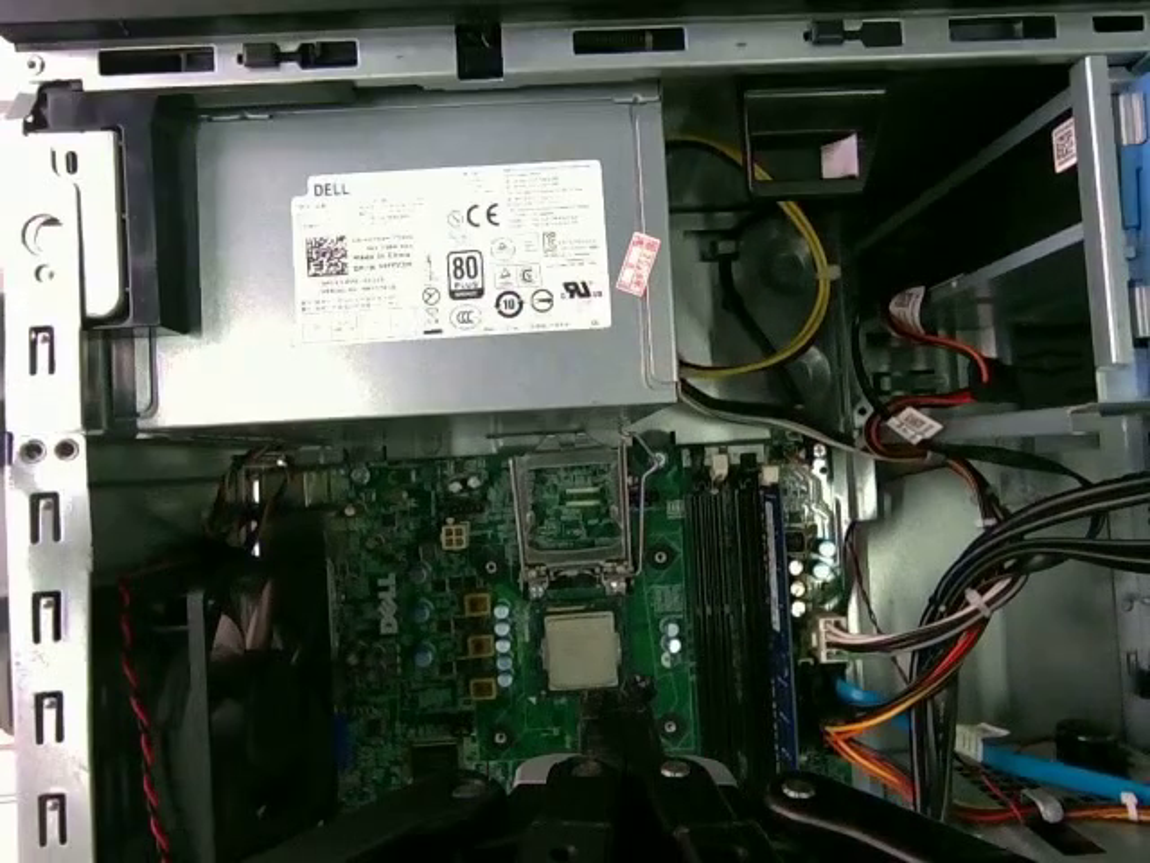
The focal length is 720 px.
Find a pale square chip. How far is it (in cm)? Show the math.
Pixel: (581, 642)
Edges: (582, 613), (582, 689)
Size in pixels = 689 - 613 = 76 px
True size ≈ 3.3 cm
Distance from the camera = focal length * true size / size in pixels = 720 * 3.3 / 76 = 31.3 cm
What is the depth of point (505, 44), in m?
0.17
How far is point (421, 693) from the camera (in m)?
0.31
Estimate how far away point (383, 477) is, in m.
0.32
